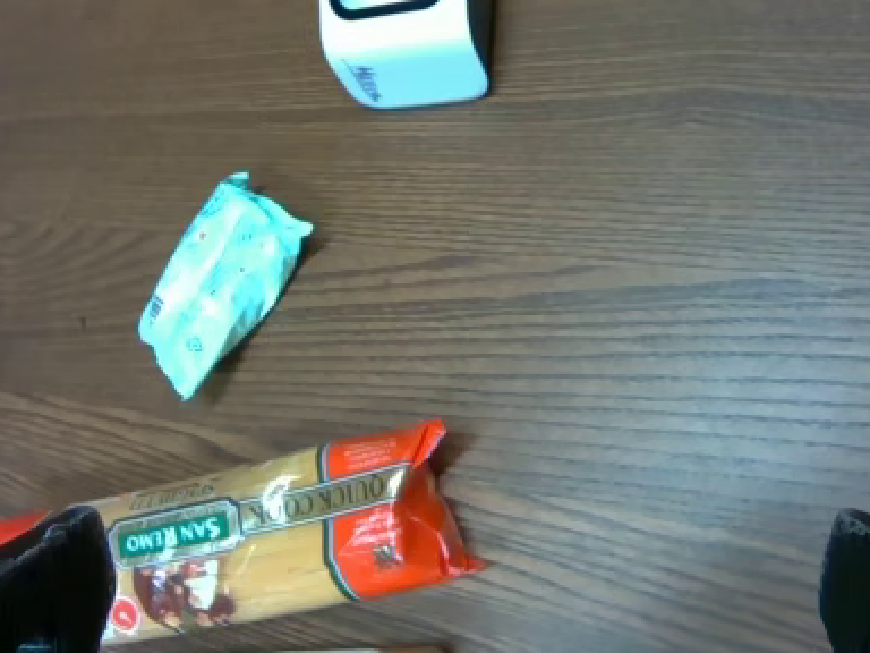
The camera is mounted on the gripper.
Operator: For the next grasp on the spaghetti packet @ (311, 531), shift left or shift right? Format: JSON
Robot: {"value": "left"}
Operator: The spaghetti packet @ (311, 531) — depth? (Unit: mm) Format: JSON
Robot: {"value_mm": 355}
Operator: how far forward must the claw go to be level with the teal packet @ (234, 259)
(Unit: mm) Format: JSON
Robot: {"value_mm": 332}
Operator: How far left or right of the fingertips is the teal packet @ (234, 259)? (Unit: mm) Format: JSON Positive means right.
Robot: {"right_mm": -139}
